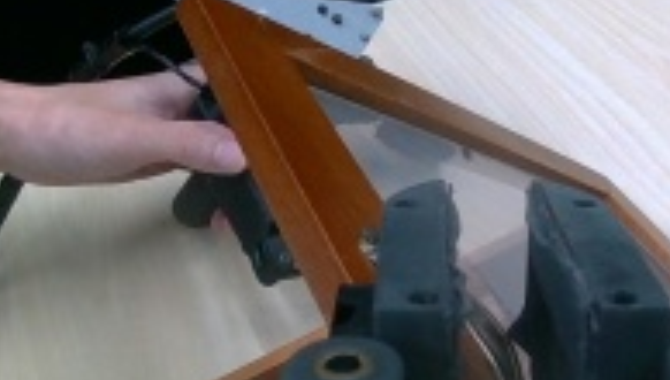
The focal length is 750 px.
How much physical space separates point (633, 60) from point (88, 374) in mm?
354

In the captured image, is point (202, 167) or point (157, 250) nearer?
point (202, 167)

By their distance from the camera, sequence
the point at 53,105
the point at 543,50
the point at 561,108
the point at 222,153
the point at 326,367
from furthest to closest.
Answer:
1. the point at 543,50
2. the point at 561,108
3. the point at 53,105
4. the point at 222,153
5. the point at 326,367

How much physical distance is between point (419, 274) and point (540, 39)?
43.2cm

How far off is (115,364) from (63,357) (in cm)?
3.1

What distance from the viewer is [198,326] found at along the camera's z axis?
0.388 meters

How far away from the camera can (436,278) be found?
8.3 centimetres

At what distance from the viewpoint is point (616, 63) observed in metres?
0.447

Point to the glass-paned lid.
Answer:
[281,133]

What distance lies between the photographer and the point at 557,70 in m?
0.457

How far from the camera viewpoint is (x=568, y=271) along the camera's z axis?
0.083m

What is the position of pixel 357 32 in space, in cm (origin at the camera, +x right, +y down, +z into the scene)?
(1.1, -7.0, 33.5)

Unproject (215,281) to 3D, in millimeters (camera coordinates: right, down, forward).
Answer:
(-61, 48, 407)

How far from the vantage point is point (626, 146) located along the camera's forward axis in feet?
1.302

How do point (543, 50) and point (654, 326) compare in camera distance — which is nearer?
point (654, 326)

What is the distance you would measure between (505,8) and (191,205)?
25.7cm

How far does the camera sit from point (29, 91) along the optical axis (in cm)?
37.0

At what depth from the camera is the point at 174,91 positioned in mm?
364
